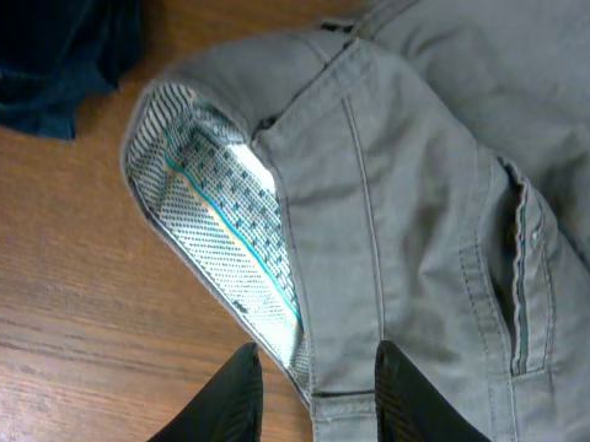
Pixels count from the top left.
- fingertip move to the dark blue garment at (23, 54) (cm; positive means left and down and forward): (12.5, -6.2, 10.8)
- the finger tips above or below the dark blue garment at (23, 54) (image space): below
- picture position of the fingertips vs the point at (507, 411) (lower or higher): higher
